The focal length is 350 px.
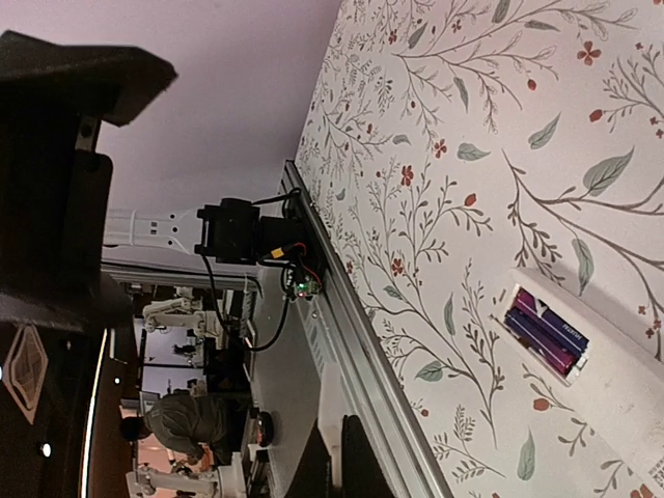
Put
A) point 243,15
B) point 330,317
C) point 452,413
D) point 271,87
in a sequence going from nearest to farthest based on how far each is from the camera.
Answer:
point 452,413, point 330,317, point 243,15, point 271,87

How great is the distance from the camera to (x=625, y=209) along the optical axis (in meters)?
0.120

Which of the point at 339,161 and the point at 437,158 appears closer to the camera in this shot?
the point at 437,158

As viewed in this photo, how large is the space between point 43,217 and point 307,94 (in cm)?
55.9

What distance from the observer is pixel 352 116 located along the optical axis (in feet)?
1.334

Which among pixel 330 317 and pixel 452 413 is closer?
pixel 452 413

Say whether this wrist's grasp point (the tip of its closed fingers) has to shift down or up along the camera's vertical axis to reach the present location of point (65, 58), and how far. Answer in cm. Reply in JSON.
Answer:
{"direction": "up", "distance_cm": 10.5}

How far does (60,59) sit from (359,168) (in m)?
0.326

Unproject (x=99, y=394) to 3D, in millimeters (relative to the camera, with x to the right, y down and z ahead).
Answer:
(-3101, 1950, 3699)

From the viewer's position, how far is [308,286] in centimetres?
44.7

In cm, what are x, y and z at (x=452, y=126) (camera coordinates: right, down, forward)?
(8.7, -8.8, 23.7)

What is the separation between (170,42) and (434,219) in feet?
1.715

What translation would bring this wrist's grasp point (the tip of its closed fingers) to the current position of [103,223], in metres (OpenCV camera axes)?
(-0.102, -0.063, 0.039)

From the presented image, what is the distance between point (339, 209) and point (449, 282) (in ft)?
0.688

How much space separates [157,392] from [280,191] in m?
3.434

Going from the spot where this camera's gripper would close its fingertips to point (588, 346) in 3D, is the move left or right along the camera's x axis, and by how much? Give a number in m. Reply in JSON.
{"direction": "right", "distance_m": 0.104}

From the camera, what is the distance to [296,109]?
2.003 ft

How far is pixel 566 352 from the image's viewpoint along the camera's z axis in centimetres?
12.6

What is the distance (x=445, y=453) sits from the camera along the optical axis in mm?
209

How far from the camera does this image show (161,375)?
3393 millimetres

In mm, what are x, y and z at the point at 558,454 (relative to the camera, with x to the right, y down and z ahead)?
(113, 105, 132)

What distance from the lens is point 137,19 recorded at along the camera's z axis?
43.7 cm

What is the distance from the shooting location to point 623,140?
11.9cm

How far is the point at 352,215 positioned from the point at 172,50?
0.426 metres

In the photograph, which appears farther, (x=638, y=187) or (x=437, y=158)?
(x=437, y=158)

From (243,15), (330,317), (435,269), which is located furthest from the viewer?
(243,15)

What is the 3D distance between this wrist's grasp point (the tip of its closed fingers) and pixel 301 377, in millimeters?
425
